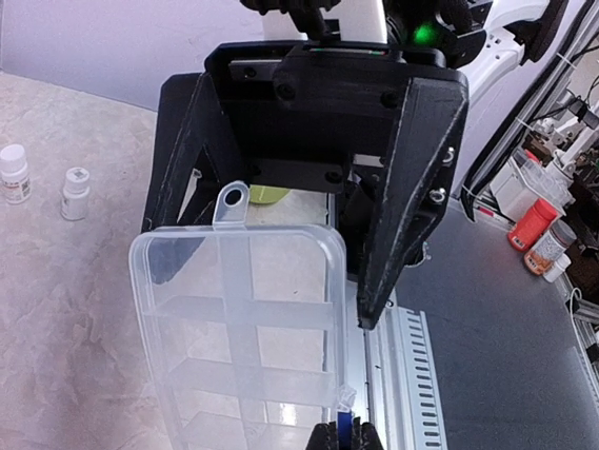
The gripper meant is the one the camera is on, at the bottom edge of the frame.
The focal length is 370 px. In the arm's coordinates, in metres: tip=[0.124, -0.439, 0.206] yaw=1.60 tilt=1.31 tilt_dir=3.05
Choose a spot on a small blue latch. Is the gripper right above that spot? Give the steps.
Small blue latch: pixel (346, 428)
Going straight down, the gripper lands: below the picture
Error right in the picture ~ -0.002 m
Error up in the picture ~ 0.001 m
Picture right, in the arm's axes = (cos(yaw), sin(yaw)) = (cos(1.60), sin(1.60)) = (-0.029, 1.000)
Picture up, in the arm's axes = (-sin(yaw), cos(yaw)) = (-1.000, -0.029)
Move = error right * picture right + error up * picture up = -0.002 * (-0.029, 1.000) + 0.001 * (-1.000, -0.029) = (-0.001, -0.002) m
Target = tip + move = (0.124, -0.439) + (-0.001, -0.002) = (0.123, -0.441) m
Length of the move = sqrt((-0.001)**2 + (-0.002)**2) = 0.002 m
Lined up (within 0.02 m)? 0.002 < 0.02, so yes
